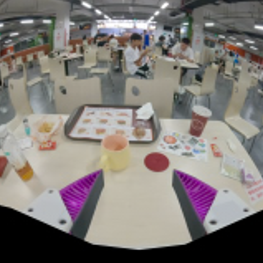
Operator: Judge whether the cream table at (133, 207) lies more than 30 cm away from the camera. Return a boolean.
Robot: true
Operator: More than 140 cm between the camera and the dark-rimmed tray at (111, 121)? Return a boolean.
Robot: false
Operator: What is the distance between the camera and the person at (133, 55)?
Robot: roughly 237 cm
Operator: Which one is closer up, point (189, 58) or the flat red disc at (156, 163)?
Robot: the flat red disc at (156, 163)
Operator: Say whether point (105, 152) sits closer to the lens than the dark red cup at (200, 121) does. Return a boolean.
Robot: true
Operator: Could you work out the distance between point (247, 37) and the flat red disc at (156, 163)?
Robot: roughly 902 cm
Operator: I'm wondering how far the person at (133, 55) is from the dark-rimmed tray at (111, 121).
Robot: roughly 214 cm
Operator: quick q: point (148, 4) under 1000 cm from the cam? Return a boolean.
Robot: true
